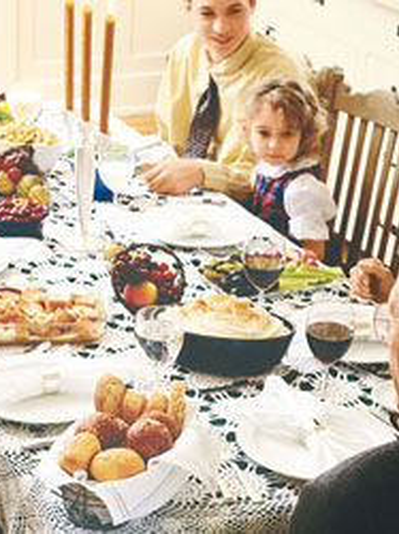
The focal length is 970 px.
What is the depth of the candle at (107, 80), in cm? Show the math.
Edge pixels: (110, 12), (103, 134)
Actual span ≈ 25.1 cm
Span in the image = sqrt((110 - 103)^2 + (134 - 12)^2) = 122 px
Depth = focal length * actual span / span in the image = 970 * 25.1 / 122 = 199.6 cm
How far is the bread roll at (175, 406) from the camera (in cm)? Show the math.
Edge pixels: (176, 380), (176, 438)
Actual span ≈ 8.6 cm
Span in the image = 438 - 380 = 58 px
Depth = focal length * actual span / span in the image = 970 * 8.6 / 58 = 143.8 cm
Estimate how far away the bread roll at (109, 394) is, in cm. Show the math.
Edge pixels: (113, 373), (104, 413)
Actual span ≈ 6.0 cm
Span in the image = sqrt((113 - 104)^2 + (413 - 373)^2) = 41 px
Depth = focal length * actual span / span in the image = 970 * 6.0 / 41 = 142.0 cm
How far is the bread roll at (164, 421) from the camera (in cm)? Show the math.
Edge pixels: (145, 411), (179, 434)
Actual span ≈ 6.1 cm
Span in the image = sqrt((179 - 145)^2 + (434 - 411)^2) = 41 px
Depth = focal length * actual span / span in the image = 970 * 6.1 / 41 = 144.3 cm
